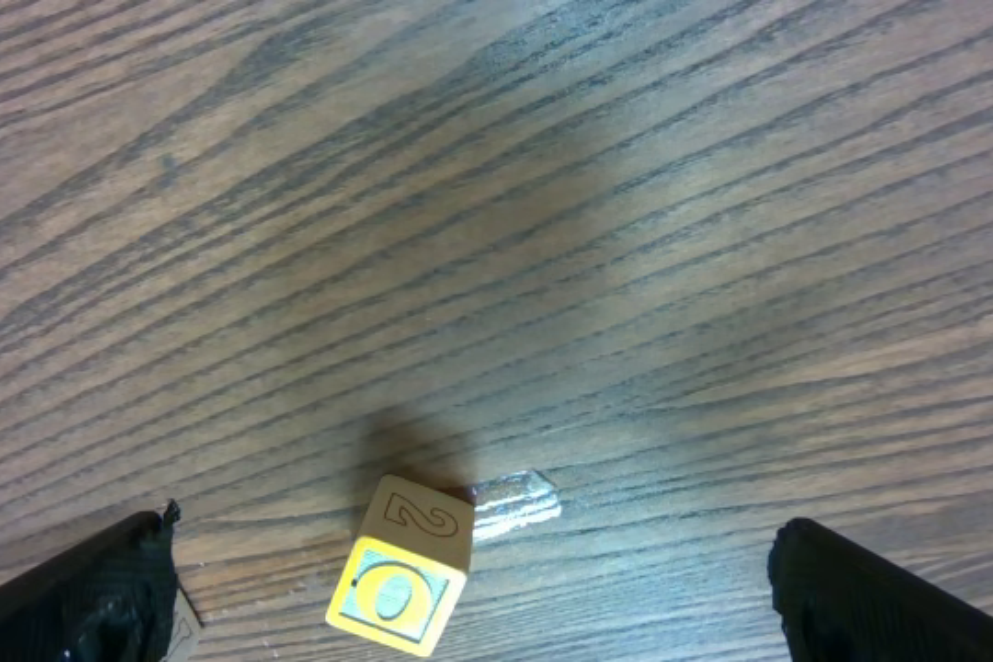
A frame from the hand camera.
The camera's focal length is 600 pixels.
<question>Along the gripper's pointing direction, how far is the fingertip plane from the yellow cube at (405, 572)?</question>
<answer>approx. 3.9 cm</answer>
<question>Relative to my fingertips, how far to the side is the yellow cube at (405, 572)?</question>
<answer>2.1 cm left</answer>
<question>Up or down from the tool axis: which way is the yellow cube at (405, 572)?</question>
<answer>down</answer>
